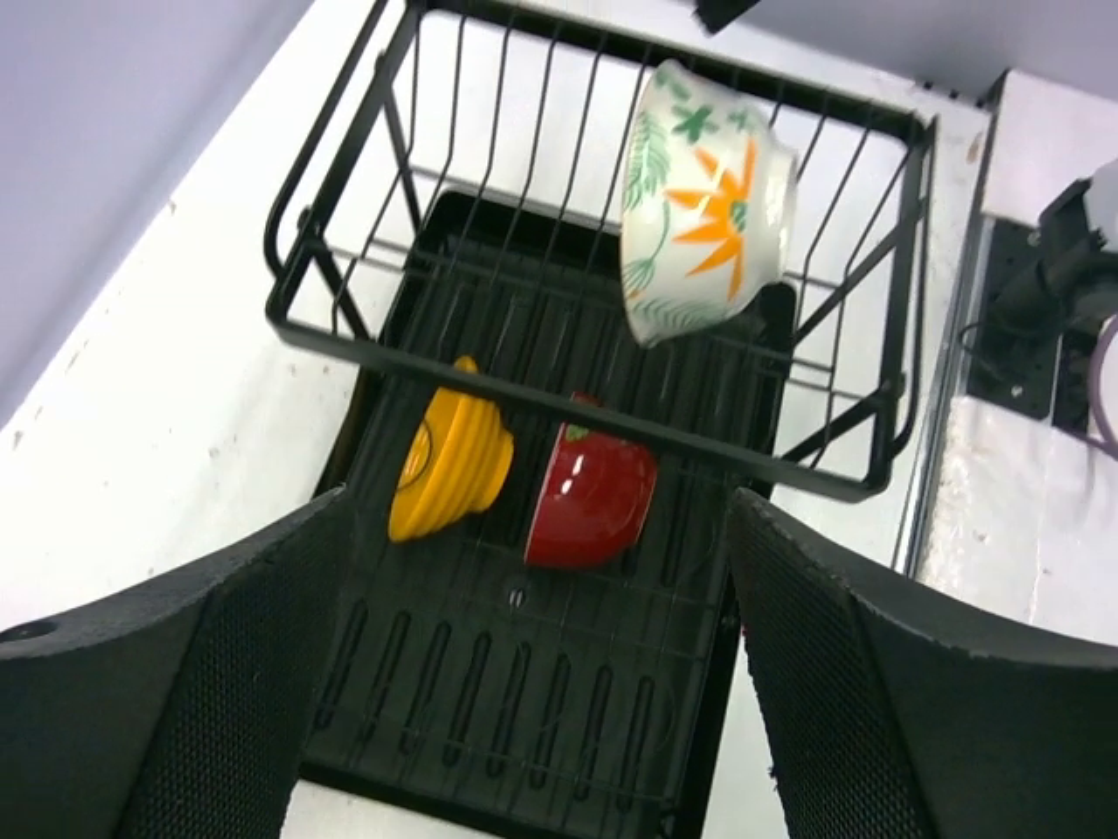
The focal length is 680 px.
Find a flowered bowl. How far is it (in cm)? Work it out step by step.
Location: (703, 200)
Endpoints: (695, 330), (718, 85)
Size in the image = sqrt((718 - 695)^2 + (330 - 85)^2) = 246 px
Actual size ≈ 9.8 cm
Distance = focal length * actual size / size in the image = 680 * 9.8 / 246 = 27.1 cm
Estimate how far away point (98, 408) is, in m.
0.54
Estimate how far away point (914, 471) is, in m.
0.58
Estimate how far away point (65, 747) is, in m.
0.07
